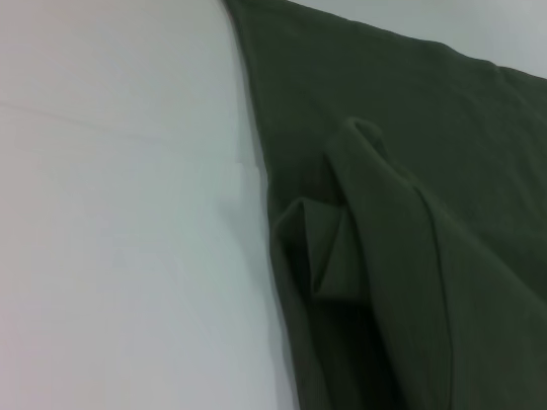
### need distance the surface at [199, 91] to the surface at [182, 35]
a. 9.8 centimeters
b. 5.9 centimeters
b.

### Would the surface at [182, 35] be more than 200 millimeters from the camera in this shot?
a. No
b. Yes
b.

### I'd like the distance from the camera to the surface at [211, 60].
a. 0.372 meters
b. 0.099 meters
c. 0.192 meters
a.

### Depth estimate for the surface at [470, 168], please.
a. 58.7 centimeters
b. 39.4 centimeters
b.

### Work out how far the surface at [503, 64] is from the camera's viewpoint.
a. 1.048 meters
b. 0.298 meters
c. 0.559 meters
c.

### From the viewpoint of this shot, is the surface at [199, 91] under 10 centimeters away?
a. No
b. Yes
a.

